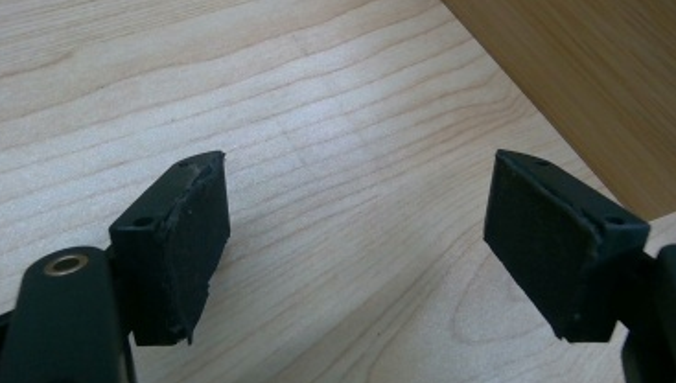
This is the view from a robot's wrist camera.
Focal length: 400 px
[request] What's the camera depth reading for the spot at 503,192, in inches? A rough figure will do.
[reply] The depth is 4 in.
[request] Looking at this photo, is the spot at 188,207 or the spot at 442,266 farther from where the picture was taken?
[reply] the spot at 442,266
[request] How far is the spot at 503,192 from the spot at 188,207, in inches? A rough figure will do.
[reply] ~3 in
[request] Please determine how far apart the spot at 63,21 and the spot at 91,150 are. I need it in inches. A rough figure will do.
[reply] That's roughly 2 in.
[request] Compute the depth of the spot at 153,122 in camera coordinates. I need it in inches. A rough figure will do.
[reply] Looks like 5 in.
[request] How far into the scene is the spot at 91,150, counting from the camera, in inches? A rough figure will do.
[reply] Around 4 in.
